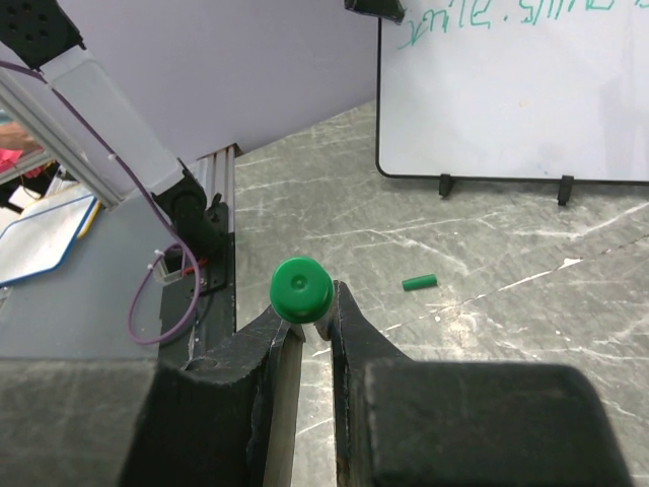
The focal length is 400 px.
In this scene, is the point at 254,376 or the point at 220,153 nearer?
the point at 254,376

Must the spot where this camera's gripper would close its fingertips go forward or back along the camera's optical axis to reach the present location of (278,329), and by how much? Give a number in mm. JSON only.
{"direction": "back", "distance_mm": 51}

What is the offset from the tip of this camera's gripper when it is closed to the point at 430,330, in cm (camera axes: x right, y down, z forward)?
(11.7, 8.2, 30.1)

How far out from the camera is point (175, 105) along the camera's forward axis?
0.795 meters

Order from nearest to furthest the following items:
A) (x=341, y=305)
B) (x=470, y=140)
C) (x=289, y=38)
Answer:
(x=341, y=305) → (x=470, y=140) → (x=289, y=38)

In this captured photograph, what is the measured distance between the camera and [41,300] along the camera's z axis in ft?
2.424

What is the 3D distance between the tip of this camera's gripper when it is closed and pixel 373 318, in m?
0.349

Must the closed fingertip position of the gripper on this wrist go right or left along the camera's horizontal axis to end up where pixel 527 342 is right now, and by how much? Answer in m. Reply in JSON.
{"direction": "right", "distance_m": 0.207}

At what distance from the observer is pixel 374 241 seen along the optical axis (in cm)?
56.4

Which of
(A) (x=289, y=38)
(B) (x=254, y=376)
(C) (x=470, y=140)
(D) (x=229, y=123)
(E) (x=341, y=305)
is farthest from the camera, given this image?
(D) (x=229, y=123)

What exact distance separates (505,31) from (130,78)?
0.652m

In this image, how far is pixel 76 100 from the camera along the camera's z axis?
454 mm

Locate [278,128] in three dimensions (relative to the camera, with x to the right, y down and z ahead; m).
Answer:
(-0.116, -0.244, 0.861)

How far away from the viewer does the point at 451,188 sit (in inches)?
22.49

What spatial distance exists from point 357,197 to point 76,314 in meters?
0.519

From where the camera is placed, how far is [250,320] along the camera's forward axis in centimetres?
54.7

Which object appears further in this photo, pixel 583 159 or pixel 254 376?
pixel 583 159

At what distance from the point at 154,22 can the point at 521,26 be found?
1.947 feet

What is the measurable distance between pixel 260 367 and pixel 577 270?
464 mm

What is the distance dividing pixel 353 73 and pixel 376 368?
0.847 metres

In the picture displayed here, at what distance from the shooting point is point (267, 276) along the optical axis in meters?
0.589

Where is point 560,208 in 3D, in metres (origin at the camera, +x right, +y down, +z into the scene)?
(0.287, -0.041, 0.498)

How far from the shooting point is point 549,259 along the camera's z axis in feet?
1.501

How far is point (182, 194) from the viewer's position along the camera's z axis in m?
0.568

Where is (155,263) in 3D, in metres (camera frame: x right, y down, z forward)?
(-0.306, 0.038, 0.688)

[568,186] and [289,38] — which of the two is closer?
[568,186]

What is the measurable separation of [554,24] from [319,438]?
54.4 centimetres
